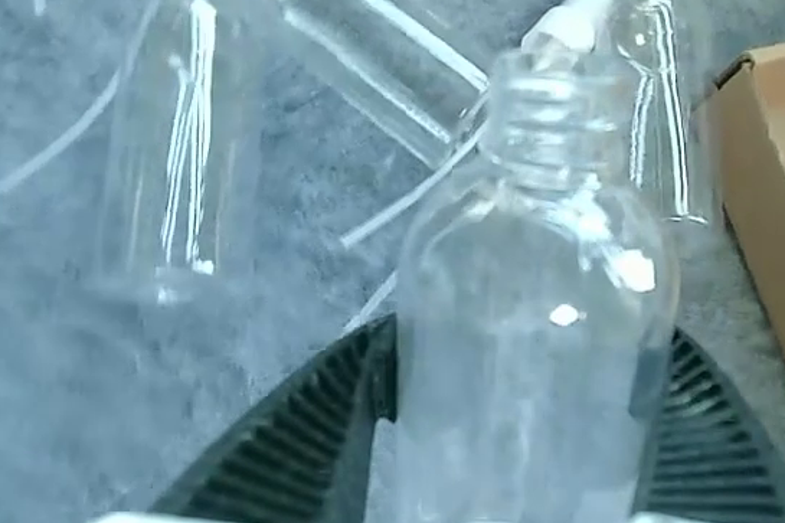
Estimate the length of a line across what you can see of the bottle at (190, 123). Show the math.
Real span ≈ 4.7 cm
Endpoints: (115, 118), (258, 128)
Span in pixels = sqrt((258 - 115)^2 + (128 - 118)^2) = 143 px
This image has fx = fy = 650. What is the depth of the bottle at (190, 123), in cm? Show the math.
Depth = focal length * real span / span in pixels = 650 * 4.7 / 143 = 21.4 cm
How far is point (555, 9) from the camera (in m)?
0.242
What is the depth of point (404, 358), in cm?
12.3
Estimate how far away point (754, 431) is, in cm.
9.4
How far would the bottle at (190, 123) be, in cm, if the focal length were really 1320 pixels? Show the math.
Depth = focal length * real span / span in pixels = 1320 * 4.7 / 143 = 43.4 cm
